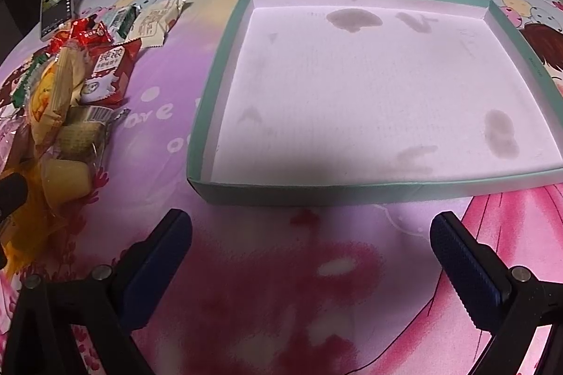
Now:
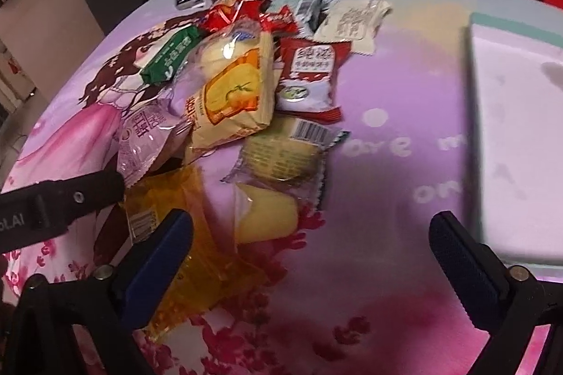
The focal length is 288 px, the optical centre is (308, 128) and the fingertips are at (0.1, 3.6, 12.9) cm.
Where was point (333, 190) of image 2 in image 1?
[115, 154]
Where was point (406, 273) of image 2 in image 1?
[160, 210]
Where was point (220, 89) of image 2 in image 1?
[36, 95]
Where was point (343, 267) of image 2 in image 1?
[118, 212]
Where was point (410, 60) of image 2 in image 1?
[191, 41]
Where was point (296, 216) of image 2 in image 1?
[86, 178]
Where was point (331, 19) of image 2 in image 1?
[135, 24]
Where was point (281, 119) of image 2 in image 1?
[81, 109]
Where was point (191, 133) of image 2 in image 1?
[30, 133]
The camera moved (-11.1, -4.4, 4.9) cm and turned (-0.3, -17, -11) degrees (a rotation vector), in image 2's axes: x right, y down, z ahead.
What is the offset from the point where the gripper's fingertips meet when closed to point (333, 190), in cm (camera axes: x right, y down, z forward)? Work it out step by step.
Same point in image 1: (115, 154)
Lens distortion: too large to triangulate
Estimated depth ~ 18.4 cm
Right of the camera = (x - centre x) * depth / focal length = (333 - 308) * 18.4 / 288 = 1.6 cm
Down from the camera = (y - centre y) * depth / focal length = (190 - 128) * 18.4 / 288 = 4.0 cm
Offset = (right, down, depth) - fingertips = (1.6, 4.0, 18.4) - (0.1, 3.6, 12.9) = (1.5, 0.4, 5.5) cm
Would closing now pinch that exact spot? no
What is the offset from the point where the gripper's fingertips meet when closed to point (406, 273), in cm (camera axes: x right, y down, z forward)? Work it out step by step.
Same point in image 1: (160, 210)
Lens distortion: too large to triangulate
Estimated depth ~ 14.3 cm
Right of the camera ~ 5.6 cm
Down from the camera ~ 8.4 cm
Offset = (right, down, depth) - fingertips = (5.6, 8.4, 14.3) - (0.1, 3.6, 12.9) = (5.5, 4.8, 1.4) cm
Would closing now pinch that exact spot? no
